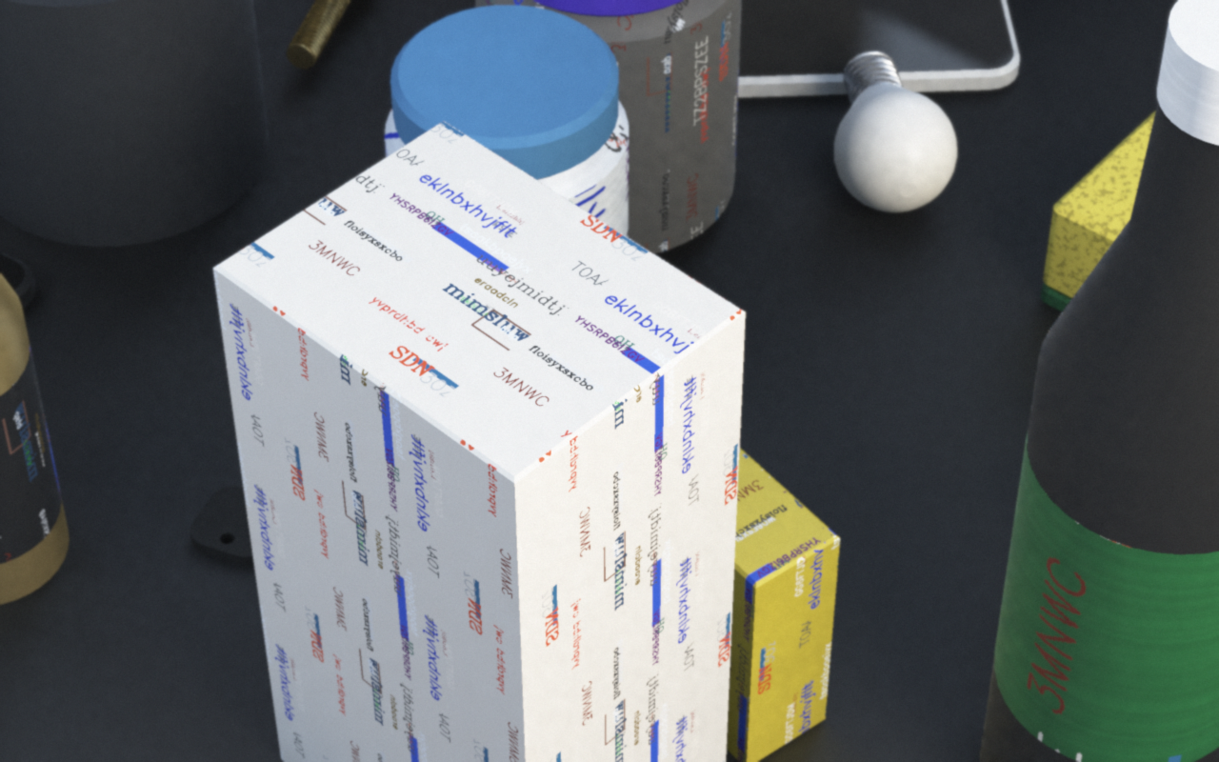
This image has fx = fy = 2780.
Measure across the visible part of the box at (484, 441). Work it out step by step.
Real span ≈ 11.1 cm
Endpoints: (237, 441), (739, 441)
Apparent span = 739 - 237 = 502 px
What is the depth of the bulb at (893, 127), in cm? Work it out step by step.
Real span ≈ 3.5 cm
Endpoints: (841, 179), (925, 96)
Apparent span = sqrt((925 - 841)^2 + (179 - 96)^2) = 118 px
Depth = focal length * real span / apparent span = 2780 * 3.5 / 118 = 82.5 cm
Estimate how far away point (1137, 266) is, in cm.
56.2
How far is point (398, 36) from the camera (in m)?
0.903
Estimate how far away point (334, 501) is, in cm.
59.4
